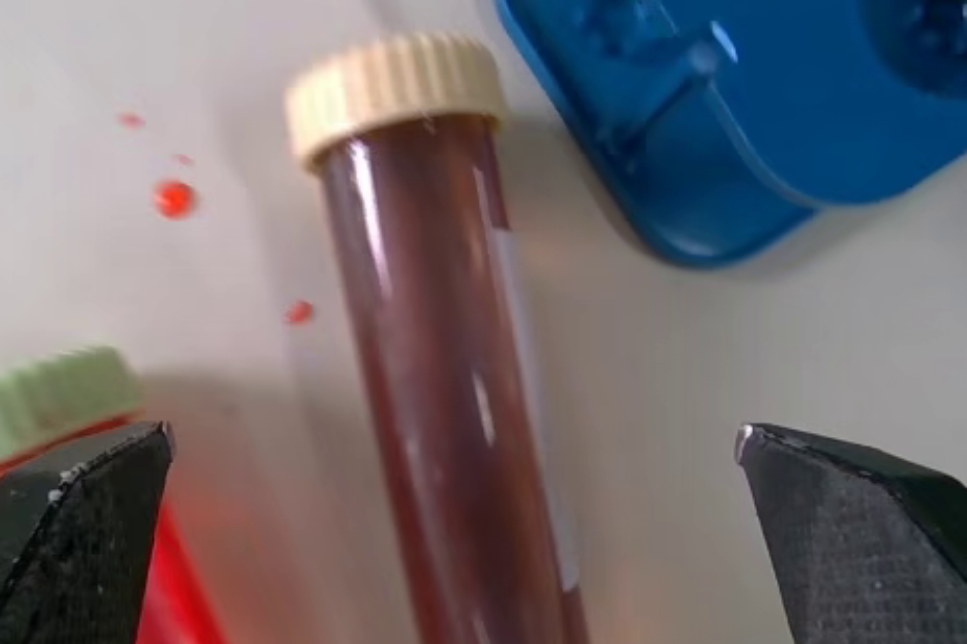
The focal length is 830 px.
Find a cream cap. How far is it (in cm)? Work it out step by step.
Location: (413, 76)
Endpoints: (289, 120), (495, 67)
Apparent size = √((495 − 289)² + (120 − 67)²) = 213 px
True size ≈ 3.5 cm
Distance from the camera = focal length × true size / apparent size = 830 × 3.5 / 213 = 13.6 cm
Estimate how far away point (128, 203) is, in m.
0.153
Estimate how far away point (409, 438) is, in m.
0.132
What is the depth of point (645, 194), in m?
0.149
